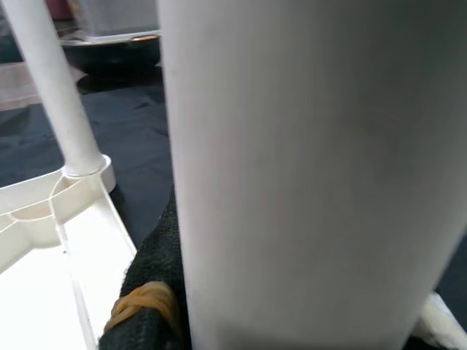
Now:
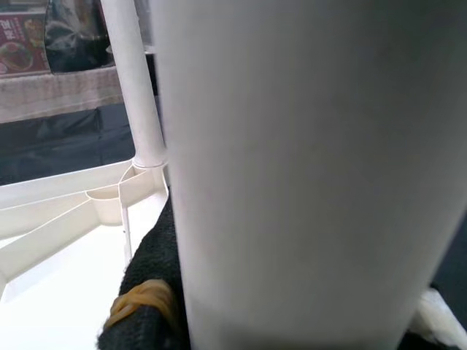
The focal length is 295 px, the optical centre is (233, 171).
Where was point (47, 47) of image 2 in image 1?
out of view
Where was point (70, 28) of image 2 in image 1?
out of view
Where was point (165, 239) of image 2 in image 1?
on the gripper
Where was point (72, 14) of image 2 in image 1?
out of view
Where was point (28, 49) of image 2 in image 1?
out of view
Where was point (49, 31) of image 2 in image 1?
out of view
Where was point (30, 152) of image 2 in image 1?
out of view
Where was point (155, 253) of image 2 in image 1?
on the gripper
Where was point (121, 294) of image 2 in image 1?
on the gripper
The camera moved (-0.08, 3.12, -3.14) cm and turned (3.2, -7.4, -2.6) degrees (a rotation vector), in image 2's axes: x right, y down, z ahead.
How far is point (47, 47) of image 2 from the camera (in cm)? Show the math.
Match in image 1: out of view, so can't triangulate
Depth ≈ 94.4 cm
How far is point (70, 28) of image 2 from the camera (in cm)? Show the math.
Match in image 1: out of view, so can't triangulate
Depth ≈ 94.7 cm
